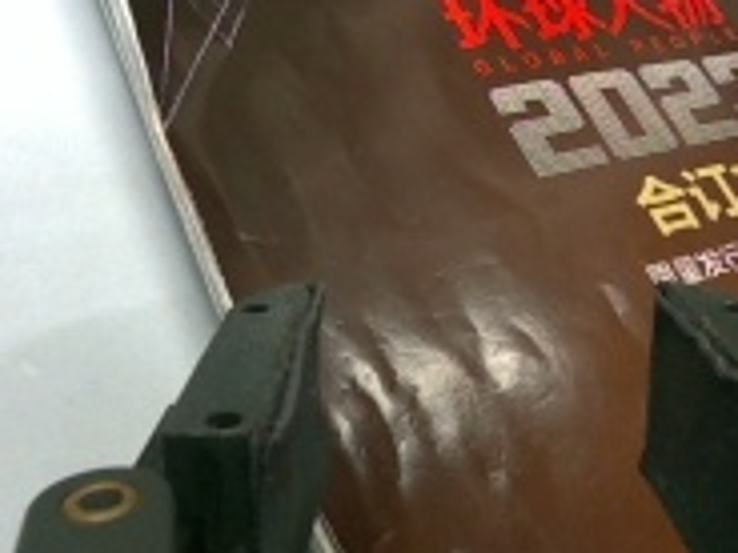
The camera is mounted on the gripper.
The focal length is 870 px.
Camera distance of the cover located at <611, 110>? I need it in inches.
about 7.1 inches

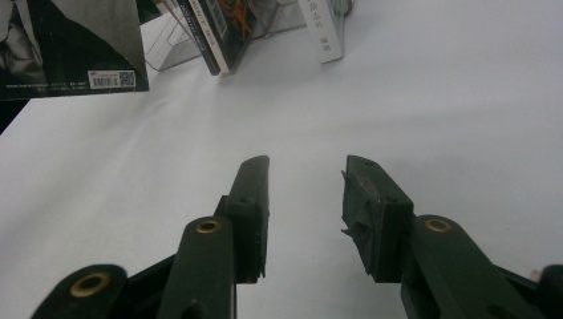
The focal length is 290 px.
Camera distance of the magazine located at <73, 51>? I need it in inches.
about 10.0 inches

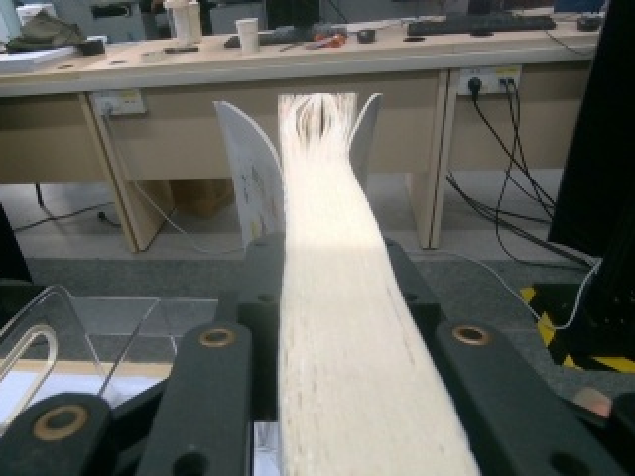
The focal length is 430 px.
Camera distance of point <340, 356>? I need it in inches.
about 2.7 inches

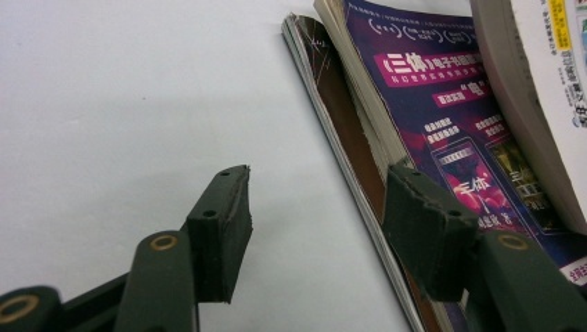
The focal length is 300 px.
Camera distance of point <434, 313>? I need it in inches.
about 5.2 inches

